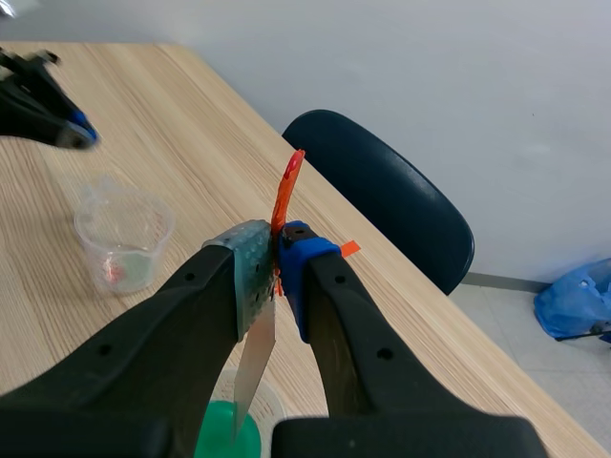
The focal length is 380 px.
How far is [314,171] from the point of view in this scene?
2.299 ft

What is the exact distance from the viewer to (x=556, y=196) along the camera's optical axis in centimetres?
136.6

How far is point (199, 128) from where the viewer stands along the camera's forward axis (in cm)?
67.3

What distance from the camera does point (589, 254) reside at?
1650 mm

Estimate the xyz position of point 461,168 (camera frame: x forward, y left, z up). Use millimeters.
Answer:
(1227, -496, 193)

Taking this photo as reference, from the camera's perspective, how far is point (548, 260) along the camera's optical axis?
1.657 meters

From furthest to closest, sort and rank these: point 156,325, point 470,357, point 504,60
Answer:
1. point 504,60
2. point 470,357
3. point 156,325

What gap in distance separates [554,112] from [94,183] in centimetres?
121.6

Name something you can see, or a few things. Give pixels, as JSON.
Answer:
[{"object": "metal sheet", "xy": [253, 367]}]

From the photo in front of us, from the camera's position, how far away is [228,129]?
70.2cm

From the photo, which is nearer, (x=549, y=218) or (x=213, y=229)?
(x=213, y=229)

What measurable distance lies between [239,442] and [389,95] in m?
0.920

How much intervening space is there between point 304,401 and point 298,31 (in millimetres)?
800

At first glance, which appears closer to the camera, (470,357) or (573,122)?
(470,357)

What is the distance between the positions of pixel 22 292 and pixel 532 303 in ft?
6.686

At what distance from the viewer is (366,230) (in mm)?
630

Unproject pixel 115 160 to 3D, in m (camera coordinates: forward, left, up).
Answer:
(0.552, 0.291, 0.099)

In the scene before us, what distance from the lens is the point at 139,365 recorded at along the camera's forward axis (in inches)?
2.49
